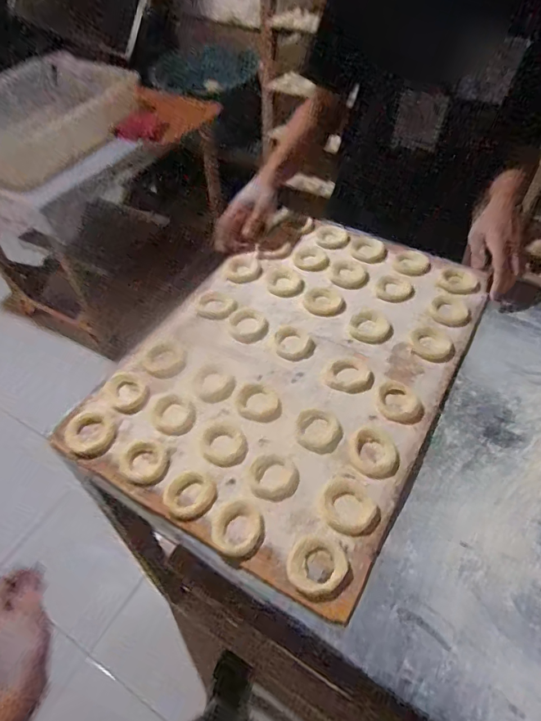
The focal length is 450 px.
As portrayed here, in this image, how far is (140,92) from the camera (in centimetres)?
164.4

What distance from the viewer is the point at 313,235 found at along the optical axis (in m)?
0.839

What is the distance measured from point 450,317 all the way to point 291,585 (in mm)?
468

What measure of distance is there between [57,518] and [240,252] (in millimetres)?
1241

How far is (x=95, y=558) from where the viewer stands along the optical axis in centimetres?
145.8

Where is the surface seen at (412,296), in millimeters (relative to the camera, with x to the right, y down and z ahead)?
(235, -107, 738)

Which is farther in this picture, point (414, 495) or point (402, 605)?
point (414, 495)

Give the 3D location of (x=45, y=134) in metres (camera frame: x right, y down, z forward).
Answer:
(-0.811, -0.815, 1.610)

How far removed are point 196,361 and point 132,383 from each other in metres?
0.096

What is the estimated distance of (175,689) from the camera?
129.5 centimetres

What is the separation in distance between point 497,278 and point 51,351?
6.222ft

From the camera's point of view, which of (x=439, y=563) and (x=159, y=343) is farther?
(x=159, y=343)

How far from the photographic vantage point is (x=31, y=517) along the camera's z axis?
4.997 ft

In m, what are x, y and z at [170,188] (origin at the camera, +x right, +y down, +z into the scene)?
(-0.448, -0.767, 1.991)

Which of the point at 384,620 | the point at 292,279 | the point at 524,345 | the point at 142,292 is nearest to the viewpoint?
the point at 384,620

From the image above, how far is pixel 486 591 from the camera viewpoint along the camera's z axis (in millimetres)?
454

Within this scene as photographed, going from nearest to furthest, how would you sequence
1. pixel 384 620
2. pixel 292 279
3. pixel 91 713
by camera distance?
pixel 384 620 < pixel 292 279 < pixel 91 713

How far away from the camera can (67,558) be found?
147.1 centimetres

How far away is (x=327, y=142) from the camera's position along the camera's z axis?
0.908 metres

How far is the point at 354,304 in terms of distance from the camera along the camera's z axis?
2.381ft

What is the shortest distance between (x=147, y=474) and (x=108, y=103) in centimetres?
154.9

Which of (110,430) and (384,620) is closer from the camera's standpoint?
(384,620)

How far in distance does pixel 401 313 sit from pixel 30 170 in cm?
159.0
